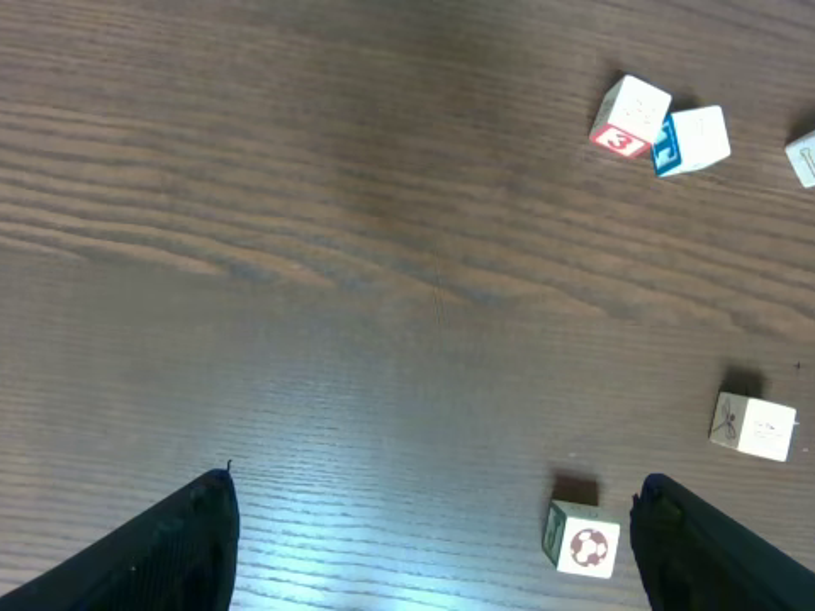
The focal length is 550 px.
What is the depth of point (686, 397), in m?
0.332
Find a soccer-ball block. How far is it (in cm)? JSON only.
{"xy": [581, 528], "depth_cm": 28.9}
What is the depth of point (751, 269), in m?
0.340
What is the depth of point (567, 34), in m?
0.331
